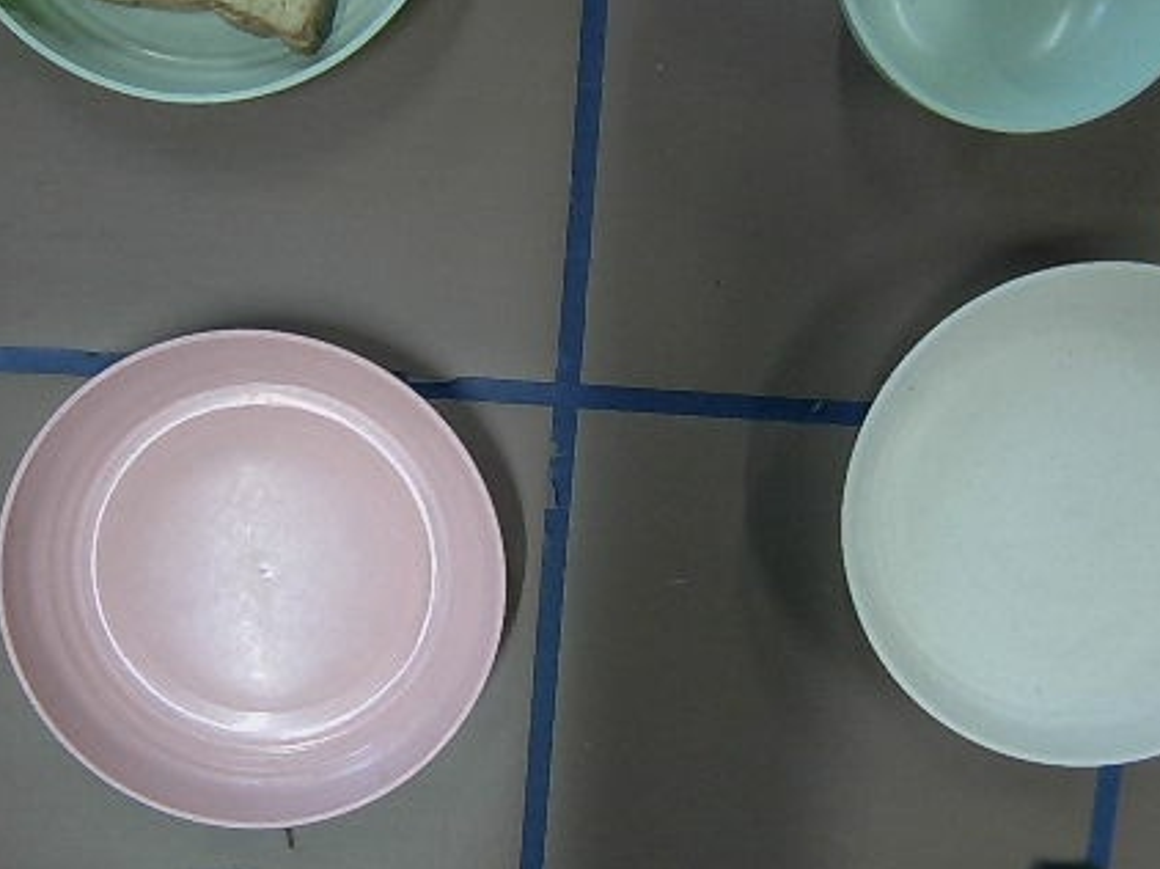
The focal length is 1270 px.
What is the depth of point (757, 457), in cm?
52.2
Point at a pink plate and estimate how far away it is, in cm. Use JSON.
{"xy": [251, 551], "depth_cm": 52.6}
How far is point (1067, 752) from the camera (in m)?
0.514
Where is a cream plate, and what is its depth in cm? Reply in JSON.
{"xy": [1100, 504], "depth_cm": 51.8}
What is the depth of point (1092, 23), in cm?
47.9
